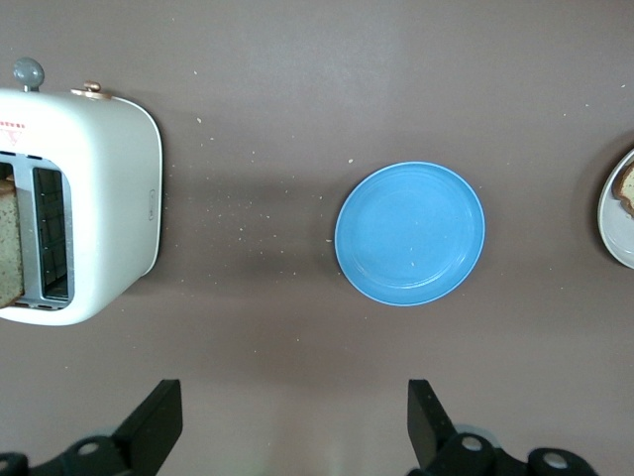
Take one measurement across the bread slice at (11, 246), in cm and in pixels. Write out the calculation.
Physical span ~ 11.3 cm
Edge pixels: (11, 181), (11, 302)
Span in pixels = 302 - 181 = 121 px
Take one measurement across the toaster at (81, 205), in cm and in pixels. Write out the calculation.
Physical span ~ 25.0 cm
Edge pixels: (81, 88), (81, 320)
Span in pixels = 320 - 88 = 232 px
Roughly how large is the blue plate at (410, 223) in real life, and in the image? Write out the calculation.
Physical span ~ 19.8 cm
Edge pixels: (356, 287), (463, 180)
Span in pixels = sqrt((463 - 356)**2 + (287 - 180)**2) = 151 px
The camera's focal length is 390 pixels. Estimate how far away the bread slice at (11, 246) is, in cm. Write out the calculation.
Distance from the camera = focal length * physical span / span in pixels = 390 * 11.3 / 121 = 36.4 cm
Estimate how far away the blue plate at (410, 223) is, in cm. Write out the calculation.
Distance from the camera = focal length * physical span / span in pixels = 390 * 19.8 / 151 = 51.1 cm
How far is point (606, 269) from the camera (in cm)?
55.1
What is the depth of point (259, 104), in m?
0.47
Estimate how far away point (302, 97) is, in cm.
47.4
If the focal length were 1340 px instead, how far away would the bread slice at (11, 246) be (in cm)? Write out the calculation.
Distance from the camera = focal length * physical span / span in pixels = 1340 * 11.3 / 121 = 125.1 cm
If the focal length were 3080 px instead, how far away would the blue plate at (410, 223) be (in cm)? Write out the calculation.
Distance from the camera = focal length * physical span / span in pixels = 3080 * 19.8 / 151 = 403.9 cm
